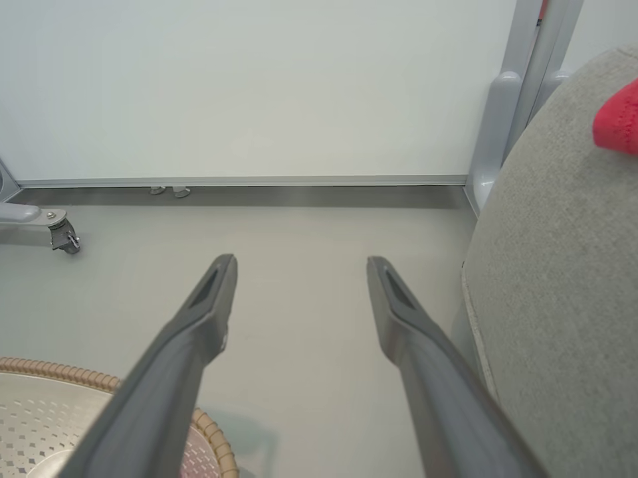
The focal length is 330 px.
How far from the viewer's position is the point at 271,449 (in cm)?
32.6

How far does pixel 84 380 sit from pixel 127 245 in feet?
1.36

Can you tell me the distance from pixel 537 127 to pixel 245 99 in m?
0.41

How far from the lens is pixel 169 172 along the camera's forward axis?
60.8cm

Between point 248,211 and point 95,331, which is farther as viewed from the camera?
point 248,211

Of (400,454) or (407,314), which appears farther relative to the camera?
(400,454)

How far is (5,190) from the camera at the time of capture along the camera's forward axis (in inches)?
25.27

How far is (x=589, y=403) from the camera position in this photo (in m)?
0.15

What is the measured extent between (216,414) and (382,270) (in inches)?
13.38

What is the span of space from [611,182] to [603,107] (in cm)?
3.5

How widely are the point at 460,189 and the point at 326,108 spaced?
12.78 inches

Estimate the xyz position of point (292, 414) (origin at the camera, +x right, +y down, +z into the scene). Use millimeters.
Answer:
(-29, 192, 352)

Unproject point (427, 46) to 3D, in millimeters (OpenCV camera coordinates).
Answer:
(145, -257, 444)

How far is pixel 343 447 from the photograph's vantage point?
326mm

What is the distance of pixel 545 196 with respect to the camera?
0.20m

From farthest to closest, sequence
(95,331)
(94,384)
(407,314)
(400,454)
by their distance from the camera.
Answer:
(95,331), (400,454), (94,384), (407,314)

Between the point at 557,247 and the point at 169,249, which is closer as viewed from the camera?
the point at 557,247

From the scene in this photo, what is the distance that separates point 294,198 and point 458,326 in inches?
15.27

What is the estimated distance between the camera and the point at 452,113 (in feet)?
1.63

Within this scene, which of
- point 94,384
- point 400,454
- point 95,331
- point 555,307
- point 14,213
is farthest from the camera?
point 14,213

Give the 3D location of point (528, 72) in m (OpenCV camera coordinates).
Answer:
(0.281, -0.224, 0.453)

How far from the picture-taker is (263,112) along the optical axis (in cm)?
51.7

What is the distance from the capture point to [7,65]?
493mm
